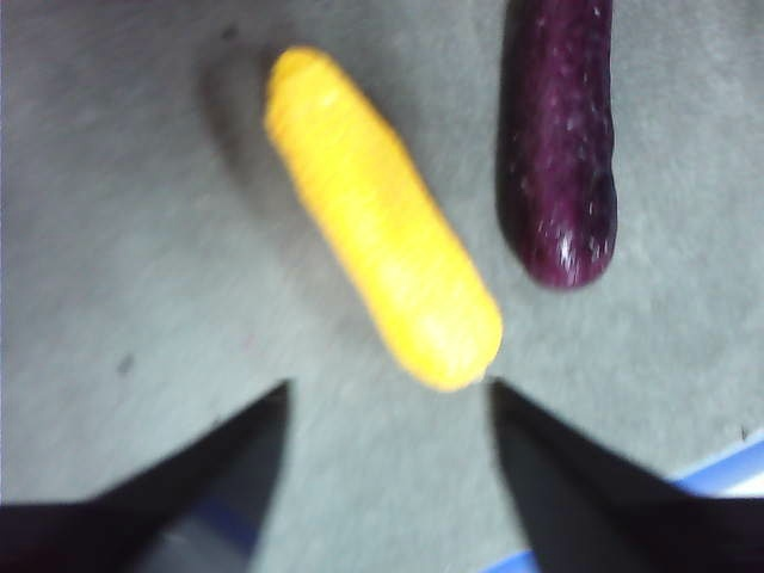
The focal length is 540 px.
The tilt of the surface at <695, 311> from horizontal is 0 deg.
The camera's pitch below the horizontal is 70 deg.
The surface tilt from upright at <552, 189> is 57 deg.
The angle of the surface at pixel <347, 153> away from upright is 81 deg.
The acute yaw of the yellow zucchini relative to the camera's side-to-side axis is 58 deg.
